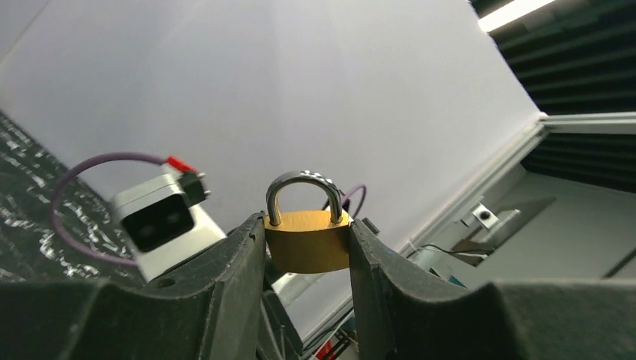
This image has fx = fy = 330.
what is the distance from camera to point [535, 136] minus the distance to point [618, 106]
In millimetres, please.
-1398 mm.
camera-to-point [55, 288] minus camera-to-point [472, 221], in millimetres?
-815 mm.
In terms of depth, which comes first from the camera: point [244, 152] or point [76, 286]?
Point [76, 286].
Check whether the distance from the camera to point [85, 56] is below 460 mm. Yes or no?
No.
